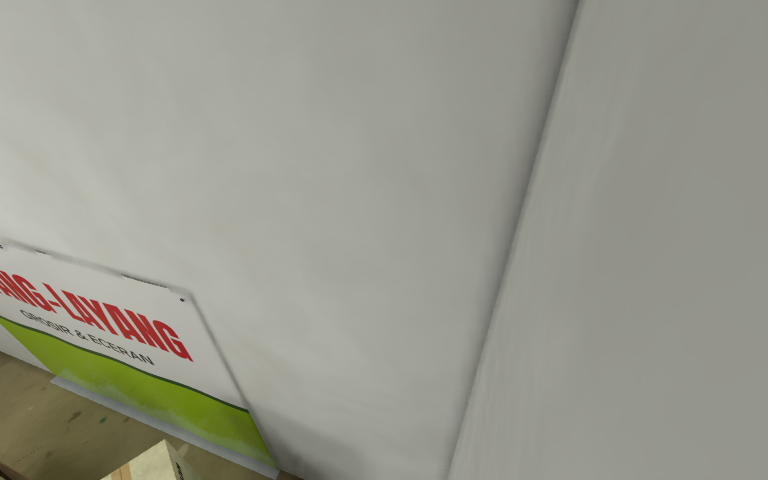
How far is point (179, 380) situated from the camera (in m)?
1.41

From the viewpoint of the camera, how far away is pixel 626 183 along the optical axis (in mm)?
136

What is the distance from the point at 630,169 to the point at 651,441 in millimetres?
99

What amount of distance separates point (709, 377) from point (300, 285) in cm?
73.0

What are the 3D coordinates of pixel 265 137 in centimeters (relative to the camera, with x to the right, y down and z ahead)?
(-19.7, -17.1, 54.8)

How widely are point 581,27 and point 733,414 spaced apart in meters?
0.34

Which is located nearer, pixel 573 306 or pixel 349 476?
pixel 573 306

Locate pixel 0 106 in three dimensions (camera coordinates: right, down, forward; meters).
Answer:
(-0.849, -0.296, 0.729)

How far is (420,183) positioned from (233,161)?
13.74 inches

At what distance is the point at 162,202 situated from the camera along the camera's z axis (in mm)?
739

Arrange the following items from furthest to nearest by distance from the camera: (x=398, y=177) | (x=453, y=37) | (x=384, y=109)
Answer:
(x=398, y=177)
(x=384, y=109)
(x=453, y=37)

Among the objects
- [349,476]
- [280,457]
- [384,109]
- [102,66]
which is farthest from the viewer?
[280,457]

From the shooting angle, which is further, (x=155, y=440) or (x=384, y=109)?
(x=155, y=440)

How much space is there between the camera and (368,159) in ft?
1.67

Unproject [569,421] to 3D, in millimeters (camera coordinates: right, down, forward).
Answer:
(83, 81, 148)

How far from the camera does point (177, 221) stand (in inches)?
30.00

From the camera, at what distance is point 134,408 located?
6.463 ft

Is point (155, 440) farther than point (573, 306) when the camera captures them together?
Yes

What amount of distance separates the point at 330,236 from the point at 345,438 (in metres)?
0.91

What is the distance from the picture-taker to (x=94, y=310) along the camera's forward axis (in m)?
1.24

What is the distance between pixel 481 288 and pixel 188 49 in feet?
1.99

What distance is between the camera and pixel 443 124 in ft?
1.45

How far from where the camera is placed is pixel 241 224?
0.69 metres
